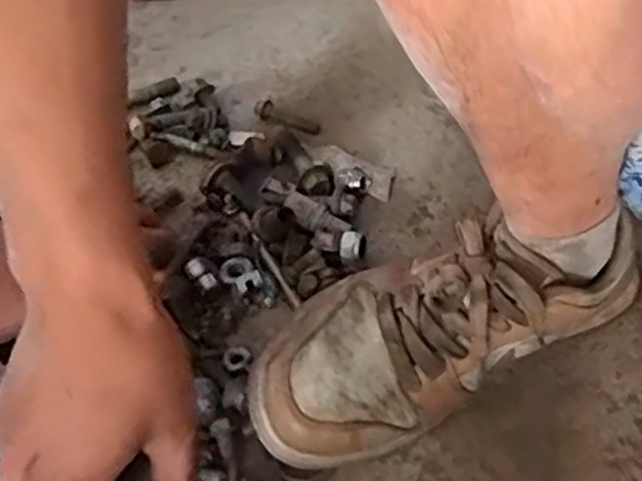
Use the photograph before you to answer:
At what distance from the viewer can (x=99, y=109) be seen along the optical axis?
292 millimetres

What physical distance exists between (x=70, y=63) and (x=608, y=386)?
1.175ft

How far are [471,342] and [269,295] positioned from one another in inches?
6.90

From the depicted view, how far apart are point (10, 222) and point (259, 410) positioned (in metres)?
0.159

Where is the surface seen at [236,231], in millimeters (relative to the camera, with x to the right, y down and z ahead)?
(-58, -9, 549)

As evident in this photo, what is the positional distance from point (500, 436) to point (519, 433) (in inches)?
0.46

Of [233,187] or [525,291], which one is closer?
[525,291]

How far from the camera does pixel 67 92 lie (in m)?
0.283

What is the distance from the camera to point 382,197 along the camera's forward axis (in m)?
0.560

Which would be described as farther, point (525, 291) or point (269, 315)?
point (269, 315)

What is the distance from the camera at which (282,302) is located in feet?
1.677

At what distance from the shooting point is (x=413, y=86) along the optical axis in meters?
0.640

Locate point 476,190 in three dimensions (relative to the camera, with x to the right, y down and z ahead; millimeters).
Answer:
(126, -41, 552)

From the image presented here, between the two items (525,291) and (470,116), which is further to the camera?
(525,291)

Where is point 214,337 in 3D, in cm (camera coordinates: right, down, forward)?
(-6.6, 6.1, 50.2)

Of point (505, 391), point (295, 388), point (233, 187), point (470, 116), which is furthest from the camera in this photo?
point (233, 187)

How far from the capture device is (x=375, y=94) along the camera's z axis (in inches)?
25.62

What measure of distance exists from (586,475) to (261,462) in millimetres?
189

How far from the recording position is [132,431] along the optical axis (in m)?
0.330

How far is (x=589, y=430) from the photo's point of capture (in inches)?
16.70

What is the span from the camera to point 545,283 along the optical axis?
1.214 feet

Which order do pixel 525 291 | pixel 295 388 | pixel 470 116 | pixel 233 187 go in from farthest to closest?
pixel 233 187, pixel 295 388, pixel 525 291, pixel 470 116

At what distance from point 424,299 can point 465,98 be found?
0.568 feet
